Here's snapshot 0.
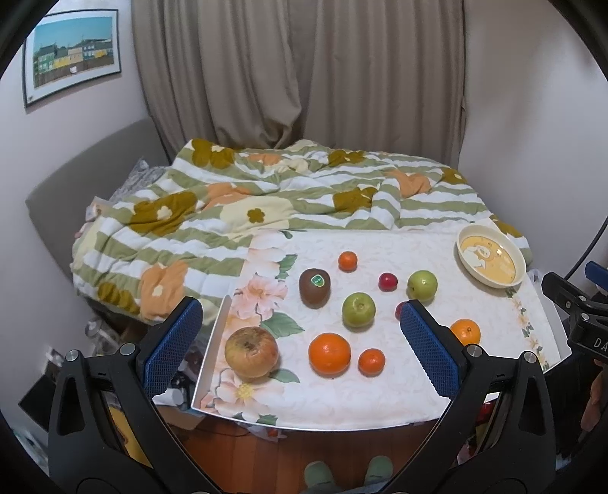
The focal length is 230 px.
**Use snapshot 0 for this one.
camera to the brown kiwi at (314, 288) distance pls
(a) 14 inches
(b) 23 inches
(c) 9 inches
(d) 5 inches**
a

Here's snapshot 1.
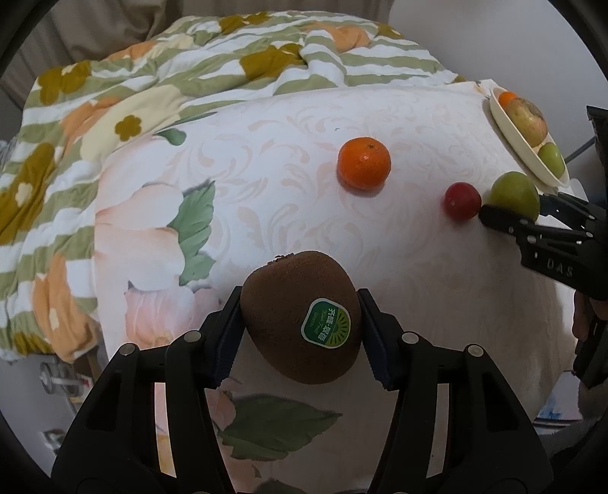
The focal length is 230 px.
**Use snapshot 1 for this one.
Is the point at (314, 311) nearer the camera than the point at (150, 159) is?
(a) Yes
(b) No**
a

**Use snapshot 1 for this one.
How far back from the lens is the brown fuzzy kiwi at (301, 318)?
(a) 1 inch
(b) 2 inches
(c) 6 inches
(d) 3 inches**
d

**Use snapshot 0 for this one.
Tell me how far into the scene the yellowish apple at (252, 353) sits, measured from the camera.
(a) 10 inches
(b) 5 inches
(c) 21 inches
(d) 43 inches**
a

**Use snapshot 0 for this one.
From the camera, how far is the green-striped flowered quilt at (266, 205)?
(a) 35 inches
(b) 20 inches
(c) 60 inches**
a

